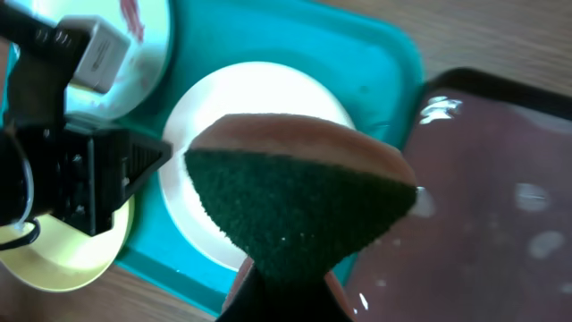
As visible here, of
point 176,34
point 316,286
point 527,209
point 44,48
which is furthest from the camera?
point 176,34

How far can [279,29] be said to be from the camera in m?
0.255

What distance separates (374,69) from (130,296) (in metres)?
0.354

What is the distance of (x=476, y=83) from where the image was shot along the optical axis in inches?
8.78

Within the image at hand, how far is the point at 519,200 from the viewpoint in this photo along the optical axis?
0.733 ft

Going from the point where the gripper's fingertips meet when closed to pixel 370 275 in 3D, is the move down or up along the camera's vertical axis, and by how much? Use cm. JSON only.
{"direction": "down", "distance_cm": 6.8}

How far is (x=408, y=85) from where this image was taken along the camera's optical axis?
0.227 meters

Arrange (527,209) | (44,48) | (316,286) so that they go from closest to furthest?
(316,286)
(44,48)
(527,209)

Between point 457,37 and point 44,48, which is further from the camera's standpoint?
point 457,37

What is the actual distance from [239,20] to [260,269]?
0.817 feet

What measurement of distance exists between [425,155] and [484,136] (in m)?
0.045

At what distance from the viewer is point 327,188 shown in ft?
0.208

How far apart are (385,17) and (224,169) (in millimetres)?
229

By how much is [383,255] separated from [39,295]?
0.423 m

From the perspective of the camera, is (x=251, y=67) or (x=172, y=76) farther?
(x=172, y=76)

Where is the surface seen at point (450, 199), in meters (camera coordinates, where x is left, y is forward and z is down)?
(-0.137, 0.235, 0.033)

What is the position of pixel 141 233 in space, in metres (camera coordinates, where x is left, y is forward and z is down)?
(0.156, 0.317, 0.081)

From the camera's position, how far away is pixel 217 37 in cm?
27.0

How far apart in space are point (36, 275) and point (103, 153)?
0.870 ft

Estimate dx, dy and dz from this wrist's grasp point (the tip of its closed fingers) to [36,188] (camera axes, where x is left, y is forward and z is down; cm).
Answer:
(14.1, 6.9, -1.9)

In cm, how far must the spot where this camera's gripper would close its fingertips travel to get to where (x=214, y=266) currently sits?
22.8

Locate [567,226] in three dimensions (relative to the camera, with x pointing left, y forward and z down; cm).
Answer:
(-21.4, 21.8, 5.1)

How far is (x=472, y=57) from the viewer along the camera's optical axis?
0.733 feet

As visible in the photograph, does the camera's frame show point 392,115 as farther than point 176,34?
No

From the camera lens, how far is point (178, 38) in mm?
280

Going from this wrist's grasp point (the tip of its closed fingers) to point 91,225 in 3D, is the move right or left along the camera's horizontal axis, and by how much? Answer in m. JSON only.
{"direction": "left", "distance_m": 0.119}

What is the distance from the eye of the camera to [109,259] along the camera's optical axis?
12.16 inches
